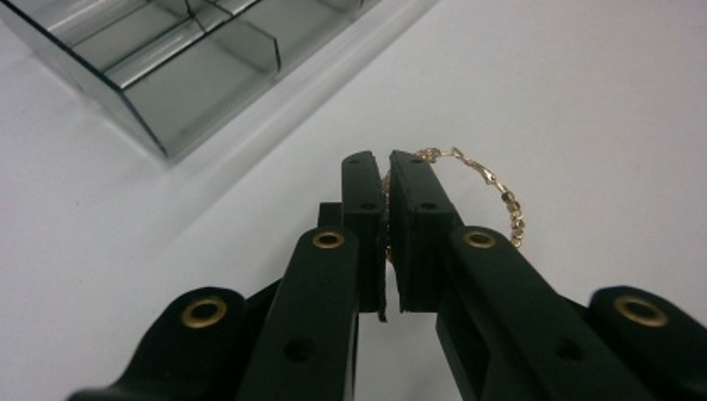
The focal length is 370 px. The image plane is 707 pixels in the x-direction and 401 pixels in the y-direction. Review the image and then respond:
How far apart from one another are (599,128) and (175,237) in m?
0.182

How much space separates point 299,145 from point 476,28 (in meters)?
0.118

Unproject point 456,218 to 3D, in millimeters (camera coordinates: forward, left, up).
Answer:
(82, -23, -4)

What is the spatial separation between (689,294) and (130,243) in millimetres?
201

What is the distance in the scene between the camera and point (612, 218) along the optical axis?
14.0cm

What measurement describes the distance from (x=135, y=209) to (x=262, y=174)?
0.168ft

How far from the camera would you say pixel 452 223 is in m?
0.081

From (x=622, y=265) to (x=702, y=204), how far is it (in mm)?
46

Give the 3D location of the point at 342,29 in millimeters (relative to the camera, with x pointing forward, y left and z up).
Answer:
(191, 6, 89)

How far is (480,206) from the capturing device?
0.143 metres

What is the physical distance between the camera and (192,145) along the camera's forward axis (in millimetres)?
151

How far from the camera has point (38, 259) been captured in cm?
13.5

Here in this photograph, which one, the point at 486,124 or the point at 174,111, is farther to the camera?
the point at 486,124

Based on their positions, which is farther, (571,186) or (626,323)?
(571,186)

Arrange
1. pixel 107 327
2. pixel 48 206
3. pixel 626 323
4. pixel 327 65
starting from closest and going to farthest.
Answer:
pixel 626 323
pixel 107 327
pixel 48 206
pixel 327 65

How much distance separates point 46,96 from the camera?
0.173 metres

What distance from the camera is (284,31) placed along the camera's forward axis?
154mm

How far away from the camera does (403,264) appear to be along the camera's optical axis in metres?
0.085

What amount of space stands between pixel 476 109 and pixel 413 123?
0.099ft

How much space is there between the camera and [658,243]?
0.135 metres

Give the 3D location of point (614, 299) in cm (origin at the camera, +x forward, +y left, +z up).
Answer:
(6.2, -4.5, -1.7)

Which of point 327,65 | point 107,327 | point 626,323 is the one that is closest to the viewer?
point 626,323
